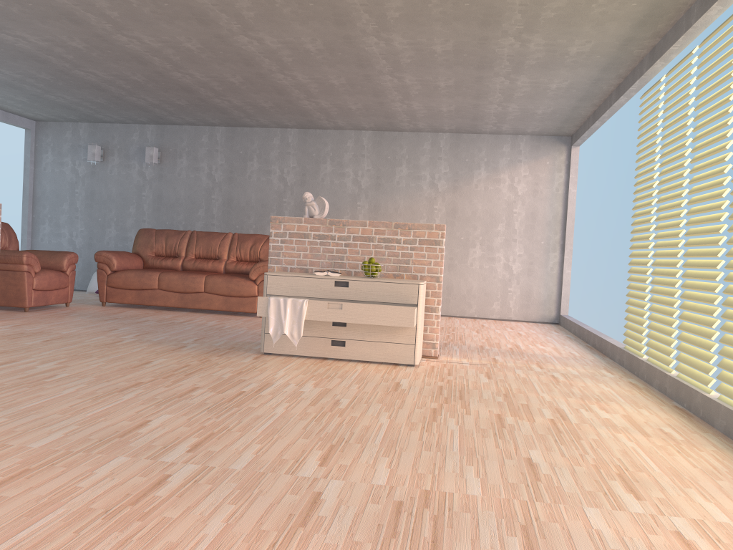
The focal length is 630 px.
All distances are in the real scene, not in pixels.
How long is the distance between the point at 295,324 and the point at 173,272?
11.2 ft

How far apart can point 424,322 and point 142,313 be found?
11.6 ft

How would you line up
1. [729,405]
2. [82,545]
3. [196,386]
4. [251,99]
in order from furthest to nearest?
[251,99] > [196,386] > [729,405] > [82,545]

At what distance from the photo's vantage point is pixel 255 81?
645 centimetres

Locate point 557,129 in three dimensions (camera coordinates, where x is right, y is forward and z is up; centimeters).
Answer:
(238, 790, 181)

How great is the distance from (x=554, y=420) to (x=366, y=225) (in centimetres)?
233

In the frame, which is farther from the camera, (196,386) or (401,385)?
(401,385)

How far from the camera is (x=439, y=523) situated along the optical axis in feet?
6.25

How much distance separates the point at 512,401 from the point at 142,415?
6.56 ft

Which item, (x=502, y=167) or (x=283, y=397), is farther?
(x=502, y=167)

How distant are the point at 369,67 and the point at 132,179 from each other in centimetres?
490

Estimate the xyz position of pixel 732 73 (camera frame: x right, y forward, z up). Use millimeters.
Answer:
(1954, 3387, 1075)

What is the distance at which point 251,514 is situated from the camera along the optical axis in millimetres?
1896

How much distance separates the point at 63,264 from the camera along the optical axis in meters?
7.03

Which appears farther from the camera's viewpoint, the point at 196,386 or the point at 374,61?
the point at 374,61

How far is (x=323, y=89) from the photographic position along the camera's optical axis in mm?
6613

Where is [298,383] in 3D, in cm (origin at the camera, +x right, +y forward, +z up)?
(-40, 379, -65)

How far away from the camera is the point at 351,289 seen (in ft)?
15.1

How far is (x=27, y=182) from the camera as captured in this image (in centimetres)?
935

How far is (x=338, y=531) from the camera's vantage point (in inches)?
71.5

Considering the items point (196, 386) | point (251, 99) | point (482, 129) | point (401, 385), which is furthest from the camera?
point (482, 129)

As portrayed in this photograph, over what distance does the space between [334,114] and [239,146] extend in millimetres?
1854

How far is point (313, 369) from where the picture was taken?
13.9ft
